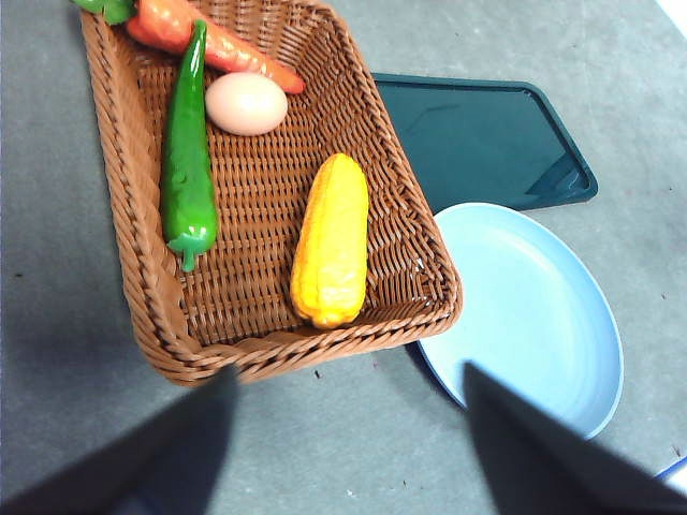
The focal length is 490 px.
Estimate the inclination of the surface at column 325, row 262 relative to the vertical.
74°
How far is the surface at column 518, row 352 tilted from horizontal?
0°
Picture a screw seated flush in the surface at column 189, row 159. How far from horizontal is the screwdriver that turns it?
84°
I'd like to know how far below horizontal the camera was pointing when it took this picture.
54°
